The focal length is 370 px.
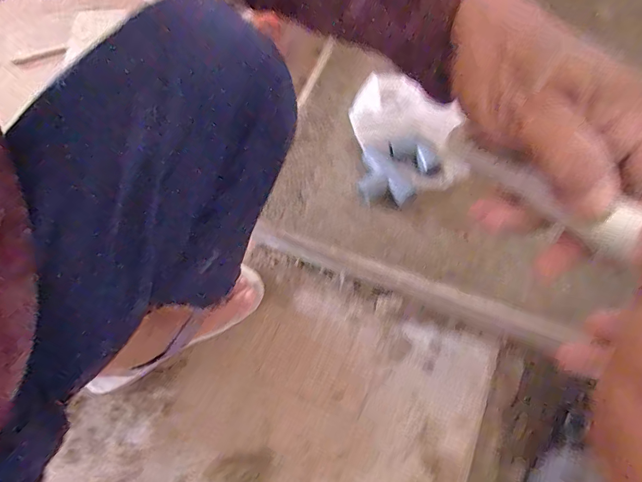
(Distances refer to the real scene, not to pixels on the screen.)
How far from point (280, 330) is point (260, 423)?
0.119 metres

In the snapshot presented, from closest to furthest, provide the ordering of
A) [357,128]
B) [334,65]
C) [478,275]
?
[478,275] < [357,128] < [334,65]

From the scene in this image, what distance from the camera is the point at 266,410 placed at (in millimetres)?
496

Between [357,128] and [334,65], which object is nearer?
[357,128]

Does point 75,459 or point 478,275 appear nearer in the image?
point 478,275

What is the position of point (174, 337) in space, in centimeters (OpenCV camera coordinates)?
(-19.3, 12.9, 51.3)

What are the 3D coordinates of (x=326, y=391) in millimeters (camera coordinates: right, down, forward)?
(9, 201, 498)

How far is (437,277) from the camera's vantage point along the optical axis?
431 mm

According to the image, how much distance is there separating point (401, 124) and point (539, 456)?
468 mm

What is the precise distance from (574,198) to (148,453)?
55.5 centimetres

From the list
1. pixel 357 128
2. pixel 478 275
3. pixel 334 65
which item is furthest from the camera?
pixel 334 65

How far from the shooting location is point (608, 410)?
429mm

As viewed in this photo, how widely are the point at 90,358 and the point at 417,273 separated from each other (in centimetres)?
34.9

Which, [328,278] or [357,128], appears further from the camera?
[328,278]

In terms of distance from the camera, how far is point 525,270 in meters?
0.419

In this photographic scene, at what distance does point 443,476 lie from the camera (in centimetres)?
44.4

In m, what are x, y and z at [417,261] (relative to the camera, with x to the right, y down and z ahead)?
(0.118, 0.024, 0.441)

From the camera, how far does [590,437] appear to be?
1.445 ft

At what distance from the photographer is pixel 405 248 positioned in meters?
0.448

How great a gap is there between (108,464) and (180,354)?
0.506 ft

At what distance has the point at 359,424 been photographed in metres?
0.481

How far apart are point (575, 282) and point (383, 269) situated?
220mm

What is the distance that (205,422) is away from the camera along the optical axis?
19.56 inches
